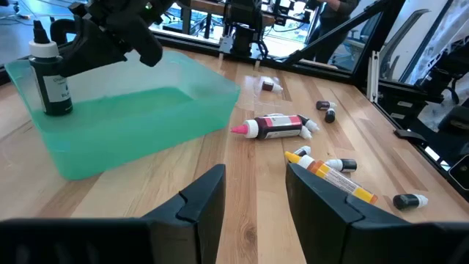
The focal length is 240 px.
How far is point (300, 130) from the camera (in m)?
0.400
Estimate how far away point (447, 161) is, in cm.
42.4
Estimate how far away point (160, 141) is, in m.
0.297
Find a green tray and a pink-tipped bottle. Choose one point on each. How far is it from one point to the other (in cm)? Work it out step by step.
Green tray: at (146, 136), depth ≈ 27.7 cm
Pink-tipped bottle: at (275, 126), depth ≈ 37.1 cm
Difference in the image plane ≈ 16.7 cm
Depth difference = 37.1 - 27.7 = 9.4 cm
Straight-line distance = √(difference in the image plane² + depth difference²) = √(16.7² + 9.4²) = 19.2 cm
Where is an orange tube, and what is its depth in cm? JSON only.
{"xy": [333, 175], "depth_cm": 28.7}
